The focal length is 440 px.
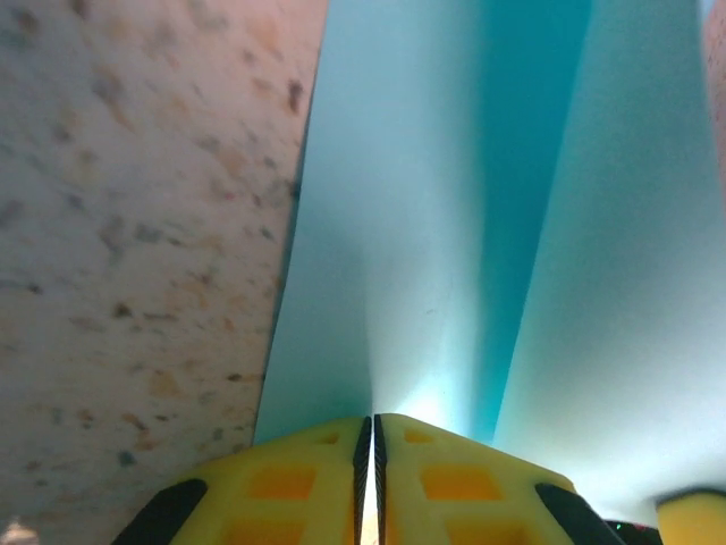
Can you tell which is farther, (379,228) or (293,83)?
(379,228)

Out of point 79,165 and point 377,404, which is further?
point 377,404

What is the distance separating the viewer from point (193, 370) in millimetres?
61

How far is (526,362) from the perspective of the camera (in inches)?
4.74

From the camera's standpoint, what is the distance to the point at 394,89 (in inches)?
2.65

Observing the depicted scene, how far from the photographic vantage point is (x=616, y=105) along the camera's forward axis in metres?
0.099

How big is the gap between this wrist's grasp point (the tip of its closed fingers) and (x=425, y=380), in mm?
18

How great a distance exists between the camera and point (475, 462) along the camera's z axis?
6.9 cm

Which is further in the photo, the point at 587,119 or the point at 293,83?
the point at 587,119

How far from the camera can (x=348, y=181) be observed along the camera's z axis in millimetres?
67

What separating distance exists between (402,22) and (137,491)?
0.078 metres

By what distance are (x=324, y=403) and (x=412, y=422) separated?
0.017m

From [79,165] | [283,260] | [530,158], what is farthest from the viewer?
[530,158]

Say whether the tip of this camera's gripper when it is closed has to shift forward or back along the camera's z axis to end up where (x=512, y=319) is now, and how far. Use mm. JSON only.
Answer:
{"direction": "forward", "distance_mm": 22}

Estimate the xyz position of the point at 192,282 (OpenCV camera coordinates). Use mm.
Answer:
(-21, 1, 55)

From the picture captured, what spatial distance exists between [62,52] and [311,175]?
0.030 m

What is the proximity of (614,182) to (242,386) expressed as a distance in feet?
0.318

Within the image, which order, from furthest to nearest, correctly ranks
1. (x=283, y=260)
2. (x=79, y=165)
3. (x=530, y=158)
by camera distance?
(x=530, y=158), (x=283, y=260), (x=79, y=165)

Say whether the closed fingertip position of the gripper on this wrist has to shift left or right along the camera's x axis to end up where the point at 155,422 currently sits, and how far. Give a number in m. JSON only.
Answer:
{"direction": "left", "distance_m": 0.030}

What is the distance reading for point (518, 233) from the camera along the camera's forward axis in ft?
0.336

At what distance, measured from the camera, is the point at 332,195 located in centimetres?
6.6

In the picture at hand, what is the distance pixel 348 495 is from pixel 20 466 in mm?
40

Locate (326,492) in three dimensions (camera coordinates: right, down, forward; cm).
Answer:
(-0.5, 3.1, 6.1)

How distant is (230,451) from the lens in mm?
72

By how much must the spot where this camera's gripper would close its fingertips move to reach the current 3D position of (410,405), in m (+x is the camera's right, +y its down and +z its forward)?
(0.009, -0.004, 0.007)

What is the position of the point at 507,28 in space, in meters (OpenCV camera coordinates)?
(0.026, -0.043, 0.078)
